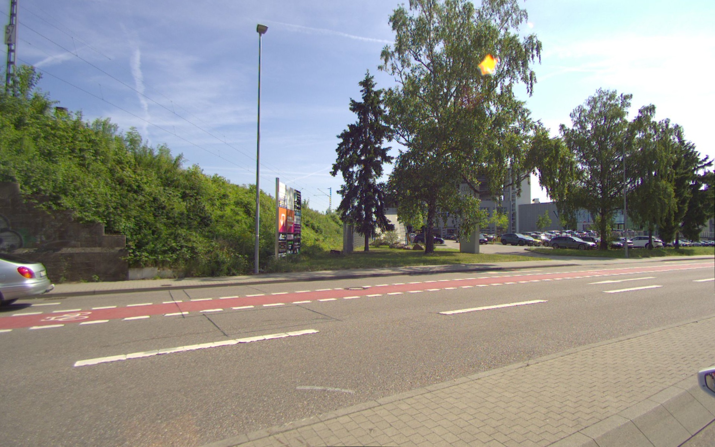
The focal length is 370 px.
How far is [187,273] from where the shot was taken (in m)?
14.3

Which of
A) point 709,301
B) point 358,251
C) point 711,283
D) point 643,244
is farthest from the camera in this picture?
point 643,244

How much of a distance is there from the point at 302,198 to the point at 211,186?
3689cm

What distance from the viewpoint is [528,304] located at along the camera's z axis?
8.01 metres

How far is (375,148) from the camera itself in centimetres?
3022

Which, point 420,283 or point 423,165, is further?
point 423,165

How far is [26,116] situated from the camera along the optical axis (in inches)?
580

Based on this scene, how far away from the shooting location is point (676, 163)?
3701cm

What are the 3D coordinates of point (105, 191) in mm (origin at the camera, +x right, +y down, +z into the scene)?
(-10242, -1356, 14750)

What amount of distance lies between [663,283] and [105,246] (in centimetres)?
1872

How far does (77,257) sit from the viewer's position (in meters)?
12.6

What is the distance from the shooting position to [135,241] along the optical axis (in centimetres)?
1385

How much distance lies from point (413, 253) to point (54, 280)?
20.1m

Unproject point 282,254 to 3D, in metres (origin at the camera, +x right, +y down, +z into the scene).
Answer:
(-3.83, 1.33, 18.05)

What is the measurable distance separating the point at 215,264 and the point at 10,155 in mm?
7546

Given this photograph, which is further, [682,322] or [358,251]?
[358,251]

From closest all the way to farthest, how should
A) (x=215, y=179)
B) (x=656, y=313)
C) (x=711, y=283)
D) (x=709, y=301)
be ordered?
(x=656, y=313) < (x=709, y=301) < (x=711, y=283) < (x=215, y=179)

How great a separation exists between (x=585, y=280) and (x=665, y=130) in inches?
1303

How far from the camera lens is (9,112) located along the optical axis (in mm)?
14937

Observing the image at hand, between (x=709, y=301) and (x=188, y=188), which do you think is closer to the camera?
(x=709, y=301)

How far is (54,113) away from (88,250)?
757 centimetres

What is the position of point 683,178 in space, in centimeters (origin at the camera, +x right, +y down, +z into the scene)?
(3188, -450, 3615)

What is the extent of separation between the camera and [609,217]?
1482 inches
